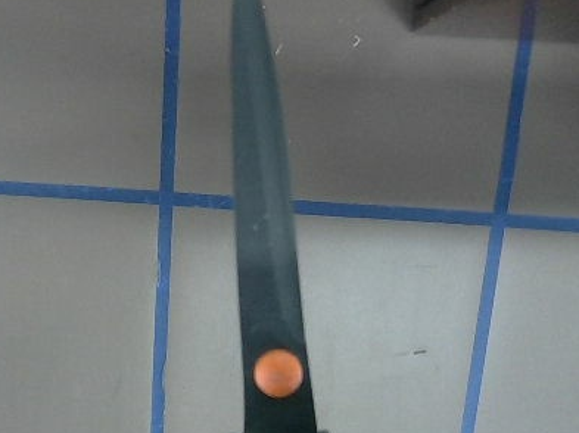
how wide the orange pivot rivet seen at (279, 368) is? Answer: A grasp on the orange pivot rivet seen at (279, 368) requires a jaw opening of about 1.1 centimetres.
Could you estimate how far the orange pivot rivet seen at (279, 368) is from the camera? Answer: The range from the camera to the orange pivot rivet seen at (279, 368) is 14.8 centimetres.
